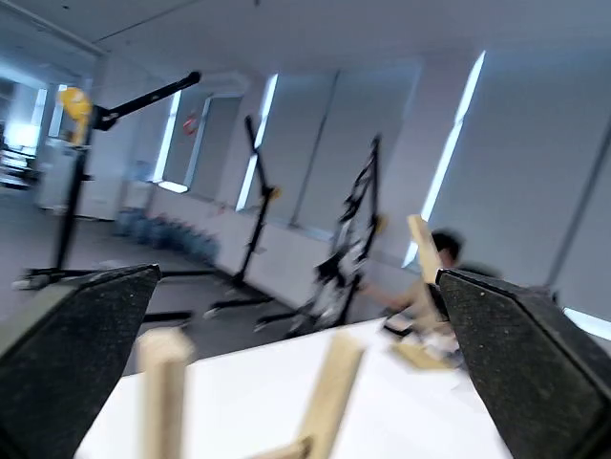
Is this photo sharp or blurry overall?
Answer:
Blurry overall
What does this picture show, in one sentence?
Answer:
It shows a tilted view from a gripper over a white table with wooden pieces, in a large room with black wheeled stands, covered windows and a seated person.
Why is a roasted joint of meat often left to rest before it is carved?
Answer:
Resting helps the meat hold on to its juices when it is cut.
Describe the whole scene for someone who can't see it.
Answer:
Dark gripper jaws frame a white table with pale wooden pieces in the foreground. Behind it, a person sits near the far side of the table, and several black stands on wheeled bases are on the floor. Tall windows with grey blinds line the wall, with bright light showing at their edges.
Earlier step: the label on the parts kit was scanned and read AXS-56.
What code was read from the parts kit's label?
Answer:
The label on the parts kit read AXS-56.
which one is more distant the upright stool leg at pixel [165, 383] or the surface at [566, 391]
Tell me briefly.
Answer:
Looks like the upright stool leg at pixel [165, 383].
